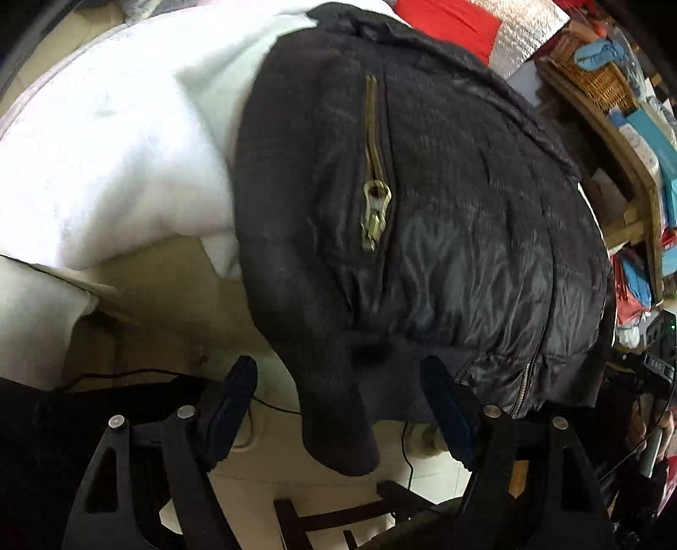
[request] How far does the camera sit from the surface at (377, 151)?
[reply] 11.1 cm.
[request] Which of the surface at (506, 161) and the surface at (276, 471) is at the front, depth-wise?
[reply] The surface at (506, 161).
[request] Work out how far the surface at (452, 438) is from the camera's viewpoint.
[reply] 6.9 cm.
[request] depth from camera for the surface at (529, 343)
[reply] 14.1 cm.
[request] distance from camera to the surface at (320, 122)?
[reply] 10.5 cm.
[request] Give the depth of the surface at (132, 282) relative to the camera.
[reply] 10.6 cm.
